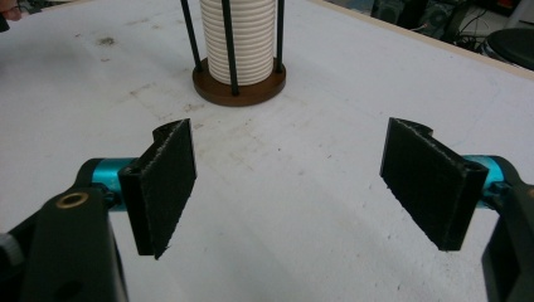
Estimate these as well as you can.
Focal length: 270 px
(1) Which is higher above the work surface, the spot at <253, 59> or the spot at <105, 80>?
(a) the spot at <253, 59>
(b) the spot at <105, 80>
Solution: (a)
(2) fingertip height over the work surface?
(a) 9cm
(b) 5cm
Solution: (a)
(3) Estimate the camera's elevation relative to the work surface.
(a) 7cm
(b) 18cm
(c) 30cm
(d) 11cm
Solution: (b)
